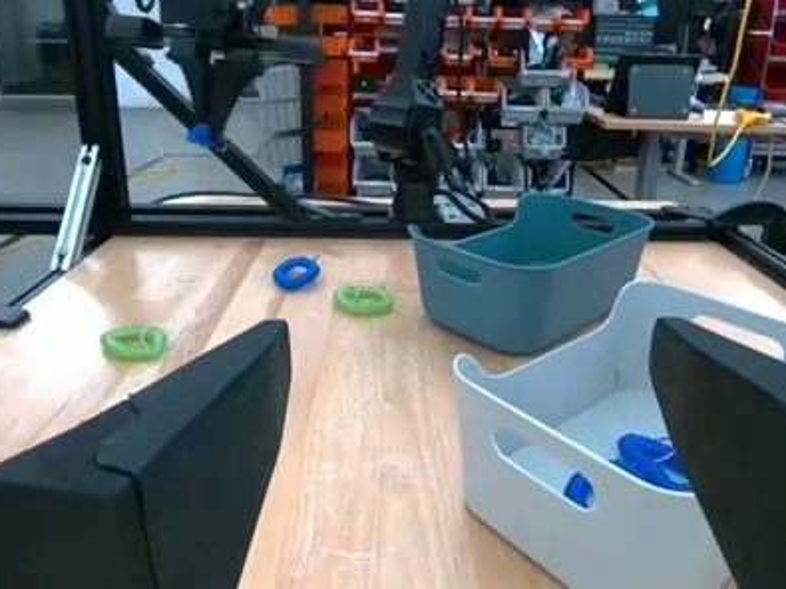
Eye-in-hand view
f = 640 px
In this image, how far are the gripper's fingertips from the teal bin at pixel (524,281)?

363 mm

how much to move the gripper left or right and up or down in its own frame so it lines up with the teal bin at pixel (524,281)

right by 76 mm / down by 140 mm

